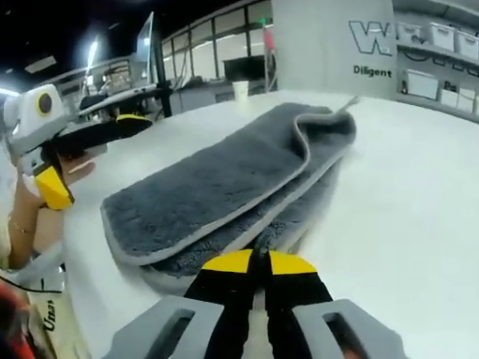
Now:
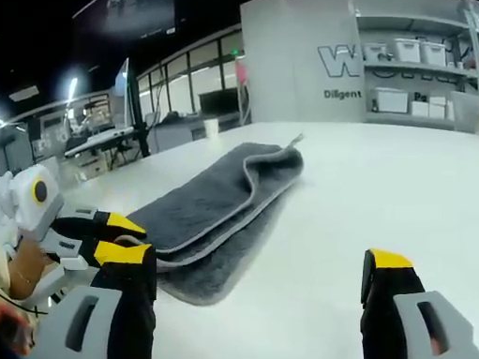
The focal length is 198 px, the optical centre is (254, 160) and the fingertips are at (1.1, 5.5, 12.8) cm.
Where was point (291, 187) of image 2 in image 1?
[343, 156]
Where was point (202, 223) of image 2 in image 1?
[245, 192]
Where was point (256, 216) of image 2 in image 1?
[311, 187]
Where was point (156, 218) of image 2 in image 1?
[184, 183]
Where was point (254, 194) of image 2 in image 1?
[309, 159]
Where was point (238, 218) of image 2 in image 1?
[291, 188]
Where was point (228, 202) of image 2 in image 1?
[277, 167]
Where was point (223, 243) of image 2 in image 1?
[274, 219]
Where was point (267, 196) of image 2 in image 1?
[321, 163]
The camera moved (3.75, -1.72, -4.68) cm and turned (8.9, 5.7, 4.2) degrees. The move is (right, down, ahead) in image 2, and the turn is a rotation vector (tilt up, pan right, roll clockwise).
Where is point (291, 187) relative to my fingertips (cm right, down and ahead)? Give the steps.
In image 1: (343, 156)
Lens distortion: too large to triangulate
Depth ≈ 33.5 cm
Right of the camera = (x − centre x) × depth ÷ focal length = (291 − 254) × 33.5 ÷ 198 = 6.3 cm
Down from the camera = (y − centre y) × depth ÷ focal length = (187 − 160) × 33.5 ÷ 198 = 4.6 cm
Offset = (right, down, depth) − fingertips = (6.3, 4.6, 33.5) − (1.1, 5.5, 12.8) = (5.2, -0.9, 20.7) cm
Is that point where the fingertips would close? no
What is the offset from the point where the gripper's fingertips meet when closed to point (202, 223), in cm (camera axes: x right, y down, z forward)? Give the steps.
In image 1: (245, 192)
Lens distortion: too large to triangulate
Depth ≈ 22.1 cm
Right of the camera ≈ -6.2 cm
Down from the camera ≈ 7.4 cm
Offset = (right, down, depth) − fingertips = (-6.2, 7.4, 22.1) − (1.1, 5.5, 12.8) = (-7.3, 1.9, 9.3) cm
Is that point where the fingertips would close? no
